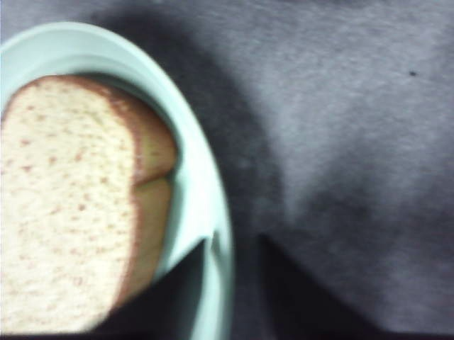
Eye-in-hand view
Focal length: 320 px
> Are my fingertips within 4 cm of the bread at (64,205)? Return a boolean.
false
